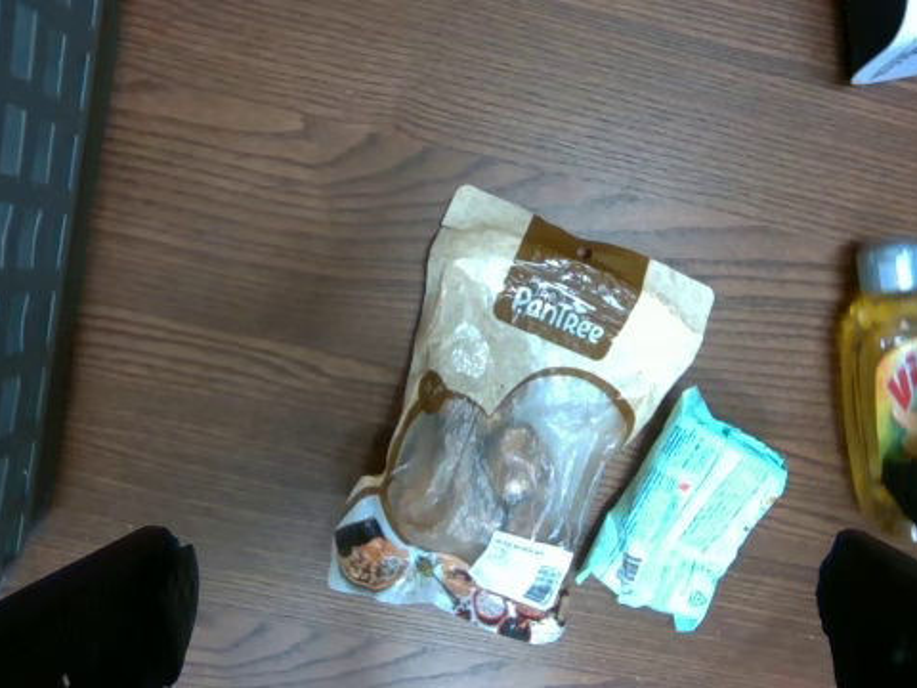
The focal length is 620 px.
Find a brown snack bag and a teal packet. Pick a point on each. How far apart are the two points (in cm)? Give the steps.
Brown snack bag: at (562, 322), depth ≈ 33.7 cm
Teal packet: at (702, 494), depth ≈ 33.9 cm
Offset across the image ≈ 12.1 cm
Depth offset = 33.9 - 33.7 = 0.2 cm
Total distance = sqrt(offset across the image^2 + depth offset^2) = sqrt(12.1^2 + 0.2^2) = 12.1 cm
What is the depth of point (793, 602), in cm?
38.0
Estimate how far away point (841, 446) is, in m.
0.373
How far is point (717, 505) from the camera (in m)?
0.340
